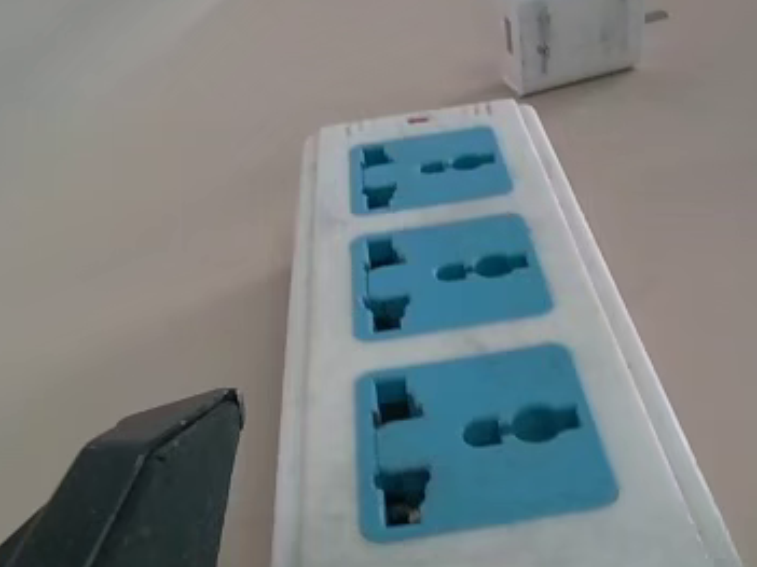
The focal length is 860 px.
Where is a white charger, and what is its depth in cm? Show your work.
Position in the image: (572, 16)
Opposite edges: (503, 36), (643, 1)
Apparent size = sqrt((643 - 503)^2 + (36 - 1)^2) = 144 px
Physical size ≈ 4.6 cm
Distance = focal length * physical size / apparent size = 860 * 4.6 / 144 = 27.5 cm
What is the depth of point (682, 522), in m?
0.10
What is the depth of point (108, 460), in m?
0.07
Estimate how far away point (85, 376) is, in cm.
18.2
